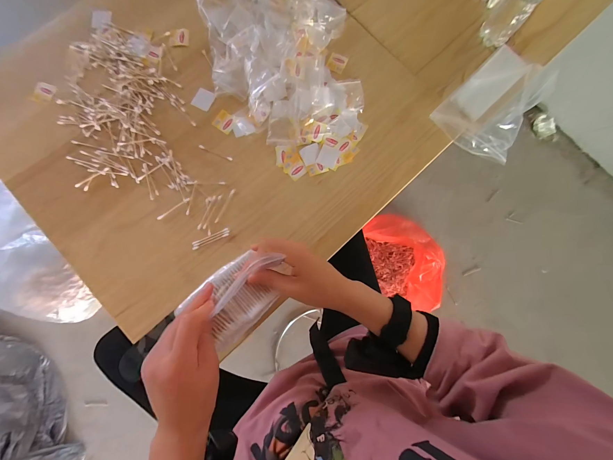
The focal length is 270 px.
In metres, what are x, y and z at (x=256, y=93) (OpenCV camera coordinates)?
(-0.098, -0.271, 0.526)

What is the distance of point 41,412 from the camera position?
0.933 m

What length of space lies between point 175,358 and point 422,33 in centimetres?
79.3

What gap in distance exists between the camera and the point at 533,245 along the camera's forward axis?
1148 mm

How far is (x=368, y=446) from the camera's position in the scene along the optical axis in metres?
0.245

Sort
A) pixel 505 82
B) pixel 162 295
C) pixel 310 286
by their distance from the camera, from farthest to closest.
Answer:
pixel 505 82 > pixel 162 295 > pixel 310 286

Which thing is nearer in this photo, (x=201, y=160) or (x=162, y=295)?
(x=162, y=295)

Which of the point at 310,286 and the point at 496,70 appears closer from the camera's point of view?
the point at 310,286

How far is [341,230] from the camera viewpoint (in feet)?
1.745

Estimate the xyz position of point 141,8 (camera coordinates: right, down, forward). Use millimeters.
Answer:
(-359, -484, 579)

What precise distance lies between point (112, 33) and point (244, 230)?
515 mm

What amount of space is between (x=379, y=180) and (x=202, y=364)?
0.457 meters

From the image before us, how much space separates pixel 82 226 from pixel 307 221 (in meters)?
0.425

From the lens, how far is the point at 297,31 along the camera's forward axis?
545 millimetres

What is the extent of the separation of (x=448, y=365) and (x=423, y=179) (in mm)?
1061

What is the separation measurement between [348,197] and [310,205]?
0.080 m

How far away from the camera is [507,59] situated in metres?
0.614

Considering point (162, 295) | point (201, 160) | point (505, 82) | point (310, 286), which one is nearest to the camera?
point (310, 286)

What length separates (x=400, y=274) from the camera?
3.113ft

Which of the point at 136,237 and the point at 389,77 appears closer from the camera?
the point at 136,237

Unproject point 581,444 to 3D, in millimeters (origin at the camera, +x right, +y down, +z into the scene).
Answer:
(188, 147, 181)

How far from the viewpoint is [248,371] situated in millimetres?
990

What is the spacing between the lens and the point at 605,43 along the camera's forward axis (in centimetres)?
98.7
